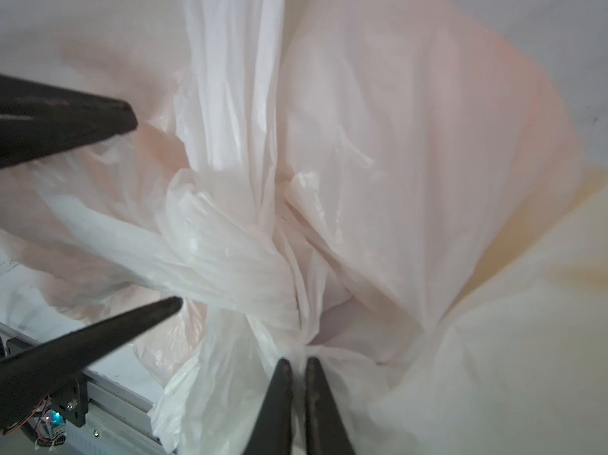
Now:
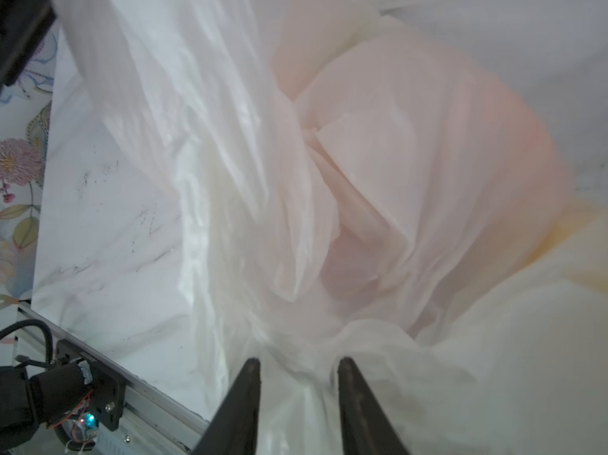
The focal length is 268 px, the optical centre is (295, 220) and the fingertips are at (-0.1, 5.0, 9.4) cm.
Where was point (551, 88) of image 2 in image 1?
[542, 20]
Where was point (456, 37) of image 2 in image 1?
out of view
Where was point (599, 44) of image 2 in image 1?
out of view
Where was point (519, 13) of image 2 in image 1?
out of view
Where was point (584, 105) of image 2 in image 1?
[581, 41]
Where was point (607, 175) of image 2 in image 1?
[603, 130]
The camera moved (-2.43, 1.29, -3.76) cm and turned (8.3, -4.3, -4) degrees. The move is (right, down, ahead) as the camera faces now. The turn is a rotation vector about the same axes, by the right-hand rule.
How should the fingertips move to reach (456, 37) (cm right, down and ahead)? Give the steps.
In image 1: out of view, so can't triangulate
Depth ≈ 20.4 cm
Right of the camera ≈ 12.3 cm
Down from the camera ≈ -13.1 cm
Offset = (right, down, depth) − fingertips = (12.3, -13.1, 20.4) − (-0.1, 5.0, 9.4) = (12.4, -18.1, 11.0) cm
Would the fingertips close on that exact spot? no
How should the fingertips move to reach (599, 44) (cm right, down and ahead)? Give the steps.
In image 1: out of view, so can't triangulate
Depth ≈ 16.8 cm
Right of the camera ≈ 19.2 cm
Down from the camera ≈ -10.3 cm
Offset = (right, down, depth) − fingertips = (19.2, -10.3, 16.8) − (-0.1, 5.0, 9.4) = (19.3, -15.3, 7.4) cm
Would the fingertips close on that exact spot? no
